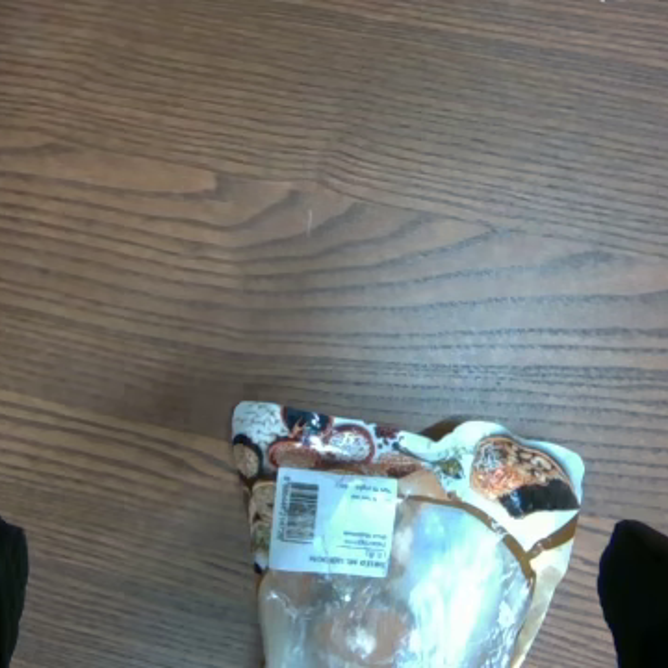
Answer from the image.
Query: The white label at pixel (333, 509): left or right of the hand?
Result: Right.
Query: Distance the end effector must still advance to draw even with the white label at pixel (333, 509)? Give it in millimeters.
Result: 116mm.
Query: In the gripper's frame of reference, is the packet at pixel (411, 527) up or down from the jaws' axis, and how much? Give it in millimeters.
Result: 106mm down.
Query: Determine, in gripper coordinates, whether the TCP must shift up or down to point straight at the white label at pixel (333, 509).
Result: Down.
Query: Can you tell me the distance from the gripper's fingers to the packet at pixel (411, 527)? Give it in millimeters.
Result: 163mm.
